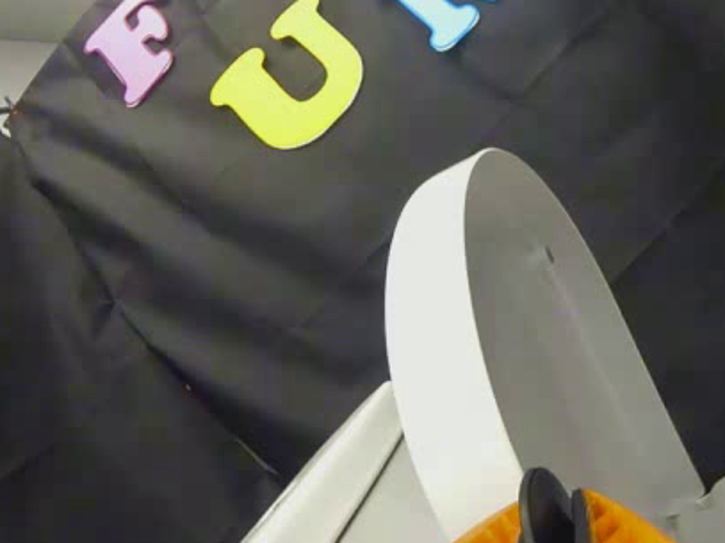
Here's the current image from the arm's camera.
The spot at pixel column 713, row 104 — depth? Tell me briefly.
Roughly 86.3 centimeters from the viewpoint.
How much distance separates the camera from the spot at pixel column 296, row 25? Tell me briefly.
Approximately 112.6 centimeters.
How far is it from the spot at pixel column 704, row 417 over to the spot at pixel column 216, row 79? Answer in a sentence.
My estimate is 125.5 centimeters.
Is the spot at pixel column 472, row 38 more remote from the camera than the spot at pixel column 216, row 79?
no
